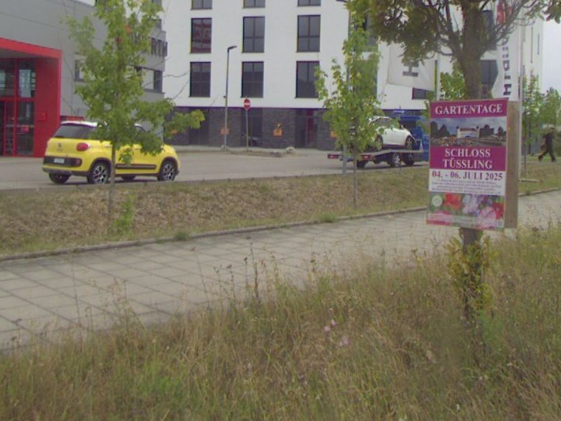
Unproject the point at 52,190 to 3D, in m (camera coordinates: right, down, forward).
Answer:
(-5.42, -0.43, 17.43)

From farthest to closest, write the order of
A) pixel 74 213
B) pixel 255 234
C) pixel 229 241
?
pixel 74 213 → pixel 255 234 → pixel 229 241

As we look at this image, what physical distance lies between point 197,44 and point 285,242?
48.4m

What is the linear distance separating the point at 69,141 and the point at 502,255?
1323 centimetres

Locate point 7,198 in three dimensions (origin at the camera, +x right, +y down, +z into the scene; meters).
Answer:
(-6.00, -0.24, 16.06)

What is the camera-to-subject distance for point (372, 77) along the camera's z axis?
62.4ft

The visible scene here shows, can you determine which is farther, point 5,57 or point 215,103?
point 215,103

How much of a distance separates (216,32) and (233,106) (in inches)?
212

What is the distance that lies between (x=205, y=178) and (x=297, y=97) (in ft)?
107

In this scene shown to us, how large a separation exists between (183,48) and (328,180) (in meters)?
33.6

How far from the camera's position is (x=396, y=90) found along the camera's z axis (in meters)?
51.5

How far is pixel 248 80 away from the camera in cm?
5422

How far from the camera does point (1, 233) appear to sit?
14.6 meters

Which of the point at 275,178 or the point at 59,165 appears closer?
the point at 59,165

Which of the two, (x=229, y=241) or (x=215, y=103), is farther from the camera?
(x=215, y=103)

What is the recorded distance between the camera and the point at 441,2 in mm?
5825

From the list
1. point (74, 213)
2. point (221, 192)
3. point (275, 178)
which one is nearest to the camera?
point (74, 213)

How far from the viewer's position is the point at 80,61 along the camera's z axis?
43.4 ft

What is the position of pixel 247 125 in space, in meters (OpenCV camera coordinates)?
(-2.51, -6.03, 54.80)

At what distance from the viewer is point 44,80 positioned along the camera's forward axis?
97.2ft

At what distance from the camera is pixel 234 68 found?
54244mm

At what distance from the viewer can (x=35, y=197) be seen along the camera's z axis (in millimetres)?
16328

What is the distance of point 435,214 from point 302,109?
4864 cm
